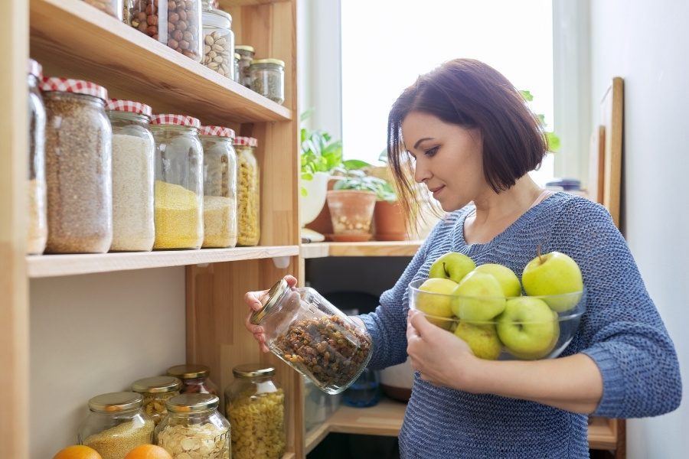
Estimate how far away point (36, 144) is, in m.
0.610
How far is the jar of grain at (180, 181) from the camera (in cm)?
90.8
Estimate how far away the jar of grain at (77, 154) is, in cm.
66.9
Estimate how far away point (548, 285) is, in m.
0.757
